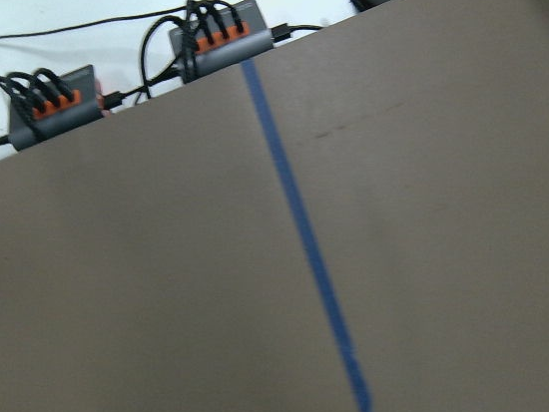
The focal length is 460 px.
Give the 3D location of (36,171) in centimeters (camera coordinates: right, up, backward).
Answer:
(-18.2, 2.7, -35.3)

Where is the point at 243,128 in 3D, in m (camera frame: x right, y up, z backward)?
(-0.023, 0.057, -0.341)

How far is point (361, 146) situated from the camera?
1.075 ft

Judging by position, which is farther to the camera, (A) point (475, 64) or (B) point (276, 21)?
(B) point (276, 21)

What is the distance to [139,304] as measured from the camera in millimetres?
323

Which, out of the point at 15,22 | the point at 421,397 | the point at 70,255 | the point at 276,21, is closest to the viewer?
the point at 421,397

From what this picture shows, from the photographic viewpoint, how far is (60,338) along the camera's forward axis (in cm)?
32.4

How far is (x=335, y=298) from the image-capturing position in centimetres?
30.9

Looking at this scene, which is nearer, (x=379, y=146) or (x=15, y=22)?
(x=379, y=146)

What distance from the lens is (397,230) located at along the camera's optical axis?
1.027 feet

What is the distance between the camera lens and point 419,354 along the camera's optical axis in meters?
0.296

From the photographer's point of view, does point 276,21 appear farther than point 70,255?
Yes

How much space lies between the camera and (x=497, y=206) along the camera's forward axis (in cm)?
30.9

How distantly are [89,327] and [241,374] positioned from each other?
0.113 metres

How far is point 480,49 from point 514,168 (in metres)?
0.090

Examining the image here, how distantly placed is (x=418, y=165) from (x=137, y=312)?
22.1cm

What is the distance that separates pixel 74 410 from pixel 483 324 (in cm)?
27.8

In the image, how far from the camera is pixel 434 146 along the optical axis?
0.322 m

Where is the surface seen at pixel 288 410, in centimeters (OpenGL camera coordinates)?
(0.9, -13.3, -29.8)

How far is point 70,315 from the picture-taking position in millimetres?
327

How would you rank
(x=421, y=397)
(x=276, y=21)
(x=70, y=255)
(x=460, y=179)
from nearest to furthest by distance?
1. (x=421, y=397)
2. (x=460, y=179)
3. (x=70, y=255)
4. (x=276, y=21)

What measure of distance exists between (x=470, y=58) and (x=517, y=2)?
5.6cm

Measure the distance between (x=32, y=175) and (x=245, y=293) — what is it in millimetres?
189
